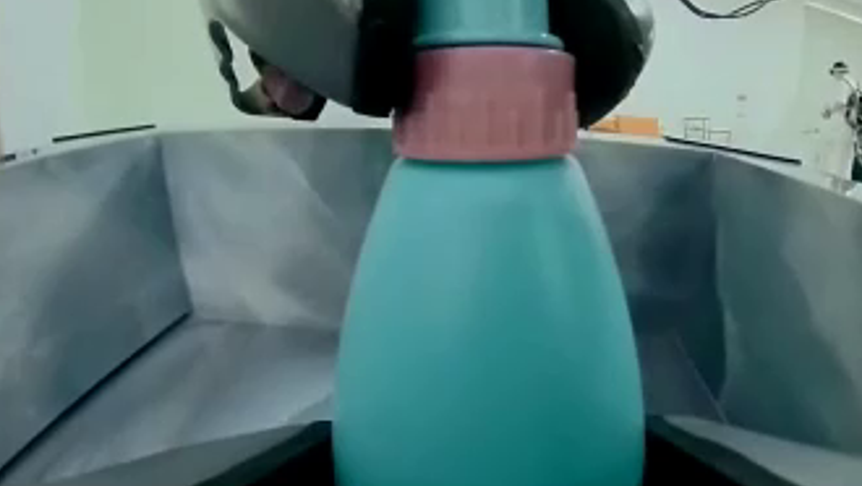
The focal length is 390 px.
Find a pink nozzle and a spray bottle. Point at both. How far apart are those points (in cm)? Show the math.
Pink nozzle: at (481, 105), depth ≈ 5.6 cm
Spray bottle: at (489, 388), depth ≈ 5.6 cm
Offset in the image plane ≈ 4.2 cm
Depth offset = 5.6 − 5.6 = 0.0 cm
Total distance = √(offset in the image plane² + depth offset²) = √(4.2² + 0.0²) = 4.2 cm
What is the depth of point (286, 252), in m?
0.238
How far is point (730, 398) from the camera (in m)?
0.177
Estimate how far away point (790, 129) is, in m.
3.671
